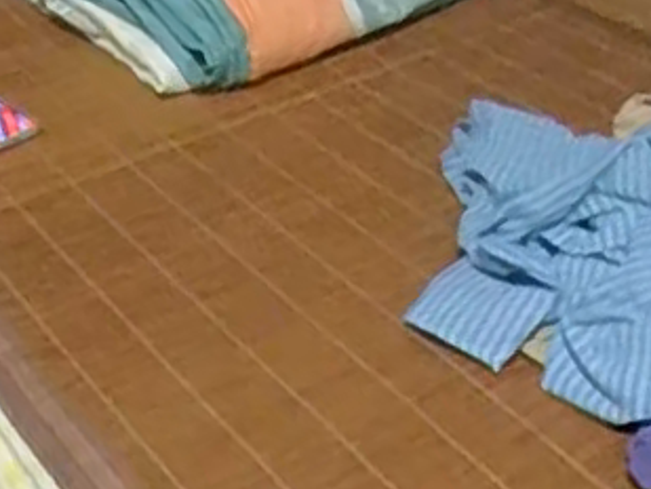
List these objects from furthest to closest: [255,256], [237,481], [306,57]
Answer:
[306,57], [255,256], [237,481]

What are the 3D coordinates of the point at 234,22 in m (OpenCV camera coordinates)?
(-0.084, -0.206, 1.072)

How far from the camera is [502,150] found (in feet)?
2.967

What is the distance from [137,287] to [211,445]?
0.538 ft

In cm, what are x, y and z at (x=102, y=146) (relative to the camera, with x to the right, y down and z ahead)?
(-18.9, -8.3, 98.7)

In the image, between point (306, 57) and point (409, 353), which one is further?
point (306, 57)

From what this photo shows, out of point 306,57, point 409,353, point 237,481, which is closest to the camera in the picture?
point 237,481

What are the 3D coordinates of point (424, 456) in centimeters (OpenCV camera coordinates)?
(5.9, 12.5, 71.9)

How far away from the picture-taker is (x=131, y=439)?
28.58 inches

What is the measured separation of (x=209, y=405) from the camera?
0.752 metres

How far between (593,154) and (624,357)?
0.189 metres

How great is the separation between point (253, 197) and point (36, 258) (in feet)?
0.593

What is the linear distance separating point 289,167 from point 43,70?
0.272 m

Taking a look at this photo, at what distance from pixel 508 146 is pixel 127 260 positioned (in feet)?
0.992

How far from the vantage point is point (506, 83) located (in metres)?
1.109

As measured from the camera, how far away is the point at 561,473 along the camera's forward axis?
70.0 cm

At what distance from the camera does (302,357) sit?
31.11 inches

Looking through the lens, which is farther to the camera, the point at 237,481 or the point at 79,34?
the point at 79,34

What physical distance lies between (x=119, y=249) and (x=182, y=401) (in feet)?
0.563

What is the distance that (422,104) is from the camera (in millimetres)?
1082

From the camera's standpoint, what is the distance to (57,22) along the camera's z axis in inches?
45.03

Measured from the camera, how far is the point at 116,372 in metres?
0.771
